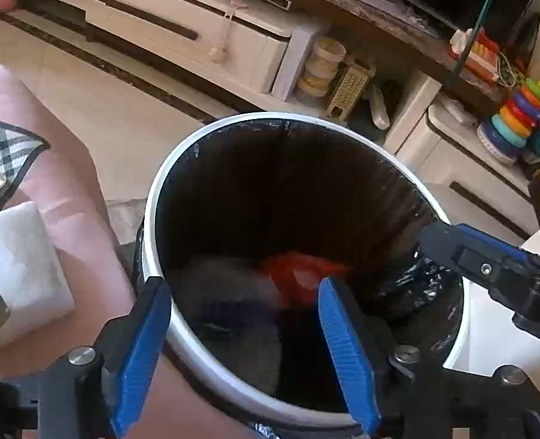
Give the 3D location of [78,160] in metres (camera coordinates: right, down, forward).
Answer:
(-0.129, -0.038, 0.224)

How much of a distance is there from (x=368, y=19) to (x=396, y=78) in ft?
1.12

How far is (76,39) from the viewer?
1006mm

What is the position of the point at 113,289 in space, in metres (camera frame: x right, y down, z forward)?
(-0.076, 0.036, 0.170)

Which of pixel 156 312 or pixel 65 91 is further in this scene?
pixel 65 91

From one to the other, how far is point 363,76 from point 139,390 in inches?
37.53

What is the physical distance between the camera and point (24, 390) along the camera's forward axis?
0.06 meters

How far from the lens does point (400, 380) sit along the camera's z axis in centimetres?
7.3

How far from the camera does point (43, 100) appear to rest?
2.710 feet

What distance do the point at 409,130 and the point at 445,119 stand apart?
0.399ft

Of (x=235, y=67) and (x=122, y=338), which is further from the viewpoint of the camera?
(x=235, y=67)

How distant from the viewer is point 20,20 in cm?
97.9

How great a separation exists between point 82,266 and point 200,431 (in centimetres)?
9.7

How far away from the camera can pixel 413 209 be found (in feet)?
0.78

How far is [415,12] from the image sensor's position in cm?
83.3

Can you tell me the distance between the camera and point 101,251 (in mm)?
181

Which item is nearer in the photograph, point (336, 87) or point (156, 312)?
point (156, 312)
